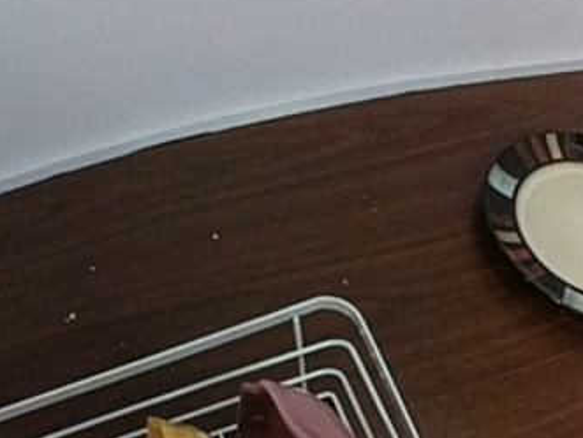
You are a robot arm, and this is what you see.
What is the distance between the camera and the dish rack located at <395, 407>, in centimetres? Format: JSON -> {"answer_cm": 40.1}
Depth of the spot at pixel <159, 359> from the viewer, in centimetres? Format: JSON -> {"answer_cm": 30.8}
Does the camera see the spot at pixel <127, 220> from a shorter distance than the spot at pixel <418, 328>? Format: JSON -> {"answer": false}
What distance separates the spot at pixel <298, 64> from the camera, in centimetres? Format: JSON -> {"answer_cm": 60.3}
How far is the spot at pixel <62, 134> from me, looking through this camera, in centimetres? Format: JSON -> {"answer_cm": 57.9}
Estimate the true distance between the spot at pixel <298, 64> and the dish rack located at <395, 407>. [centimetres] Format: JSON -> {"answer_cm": 36.3}
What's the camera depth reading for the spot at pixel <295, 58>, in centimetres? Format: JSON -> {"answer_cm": 59.8}
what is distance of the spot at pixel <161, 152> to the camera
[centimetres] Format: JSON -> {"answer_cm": 58.5}
